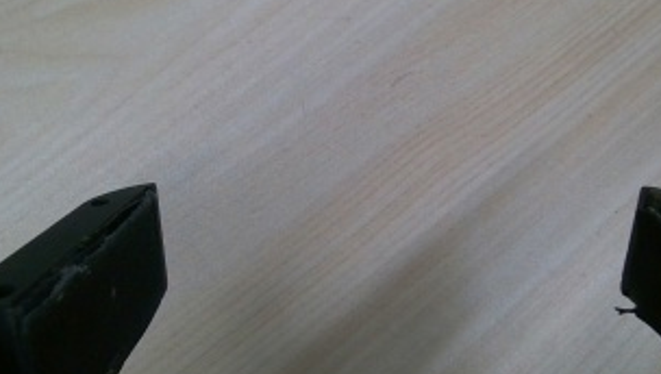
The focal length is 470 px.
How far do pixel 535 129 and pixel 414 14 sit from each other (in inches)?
2.15

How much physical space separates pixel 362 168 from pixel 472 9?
0.226ft

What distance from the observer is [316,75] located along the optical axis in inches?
5.76

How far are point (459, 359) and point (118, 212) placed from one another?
95 mm

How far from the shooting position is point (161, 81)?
143mm

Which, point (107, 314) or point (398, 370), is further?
point (398, 370)

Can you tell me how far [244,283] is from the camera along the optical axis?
0.130 metres

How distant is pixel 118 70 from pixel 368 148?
78 mm

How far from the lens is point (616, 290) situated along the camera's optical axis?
135mm

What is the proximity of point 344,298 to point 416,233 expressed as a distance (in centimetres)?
2.8

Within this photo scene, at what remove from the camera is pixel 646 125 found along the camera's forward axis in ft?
0.492

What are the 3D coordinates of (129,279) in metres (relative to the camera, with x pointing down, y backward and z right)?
(0.015, -0.080, -0.033)

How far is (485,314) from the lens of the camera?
5.17 inches

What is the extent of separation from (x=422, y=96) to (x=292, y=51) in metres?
0.043

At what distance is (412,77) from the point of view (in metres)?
0.149

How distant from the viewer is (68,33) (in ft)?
0.475

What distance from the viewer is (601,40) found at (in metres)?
0.157

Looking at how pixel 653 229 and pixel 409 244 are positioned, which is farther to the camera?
pixel 409 244

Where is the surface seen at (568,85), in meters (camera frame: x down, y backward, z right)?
(-0.033, -0.152, 0.079)

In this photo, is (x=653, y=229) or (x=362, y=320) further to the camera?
(x=362, y=320)

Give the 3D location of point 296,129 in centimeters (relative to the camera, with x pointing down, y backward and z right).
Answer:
(-1.7, -14.1, -1.0)
